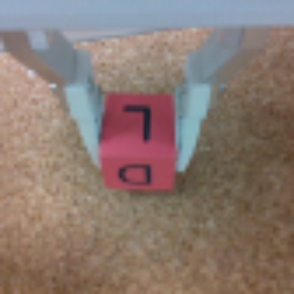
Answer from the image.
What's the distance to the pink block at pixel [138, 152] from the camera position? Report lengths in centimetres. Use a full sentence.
The pink block at pixel [138, 152] sits 17.1 cm from the camera.
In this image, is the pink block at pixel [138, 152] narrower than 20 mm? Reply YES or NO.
NO
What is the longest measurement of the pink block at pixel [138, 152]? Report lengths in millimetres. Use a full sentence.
The span of the pink block at pixel [138, 152] along its longest direction is 47 mm.
